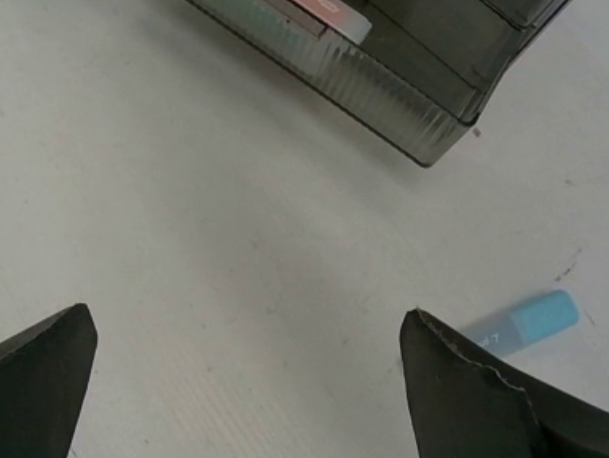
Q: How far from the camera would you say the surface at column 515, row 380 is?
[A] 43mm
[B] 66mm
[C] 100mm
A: C
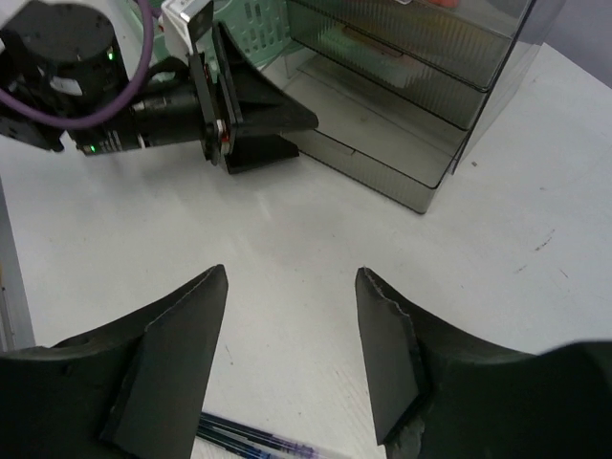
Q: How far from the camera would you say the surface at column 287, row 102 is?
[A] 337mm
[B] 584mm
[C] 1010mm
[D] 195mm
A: A
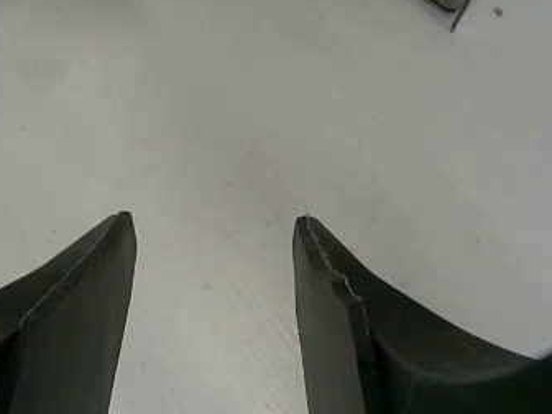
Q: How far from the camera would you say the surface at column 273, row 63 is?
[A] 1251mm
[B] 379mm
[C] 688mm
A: B
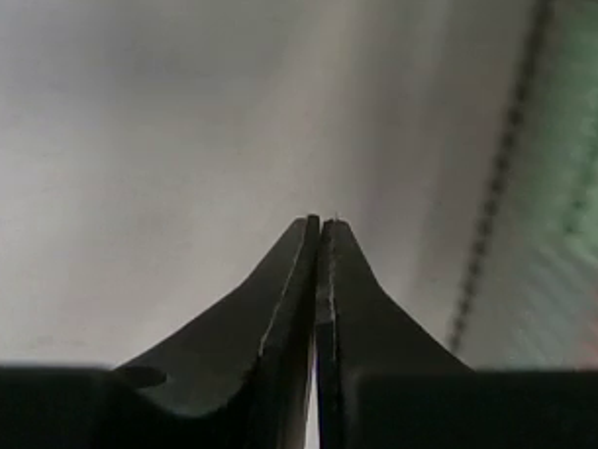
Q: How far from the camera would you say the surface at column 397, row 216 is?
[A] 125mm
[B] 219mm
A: B
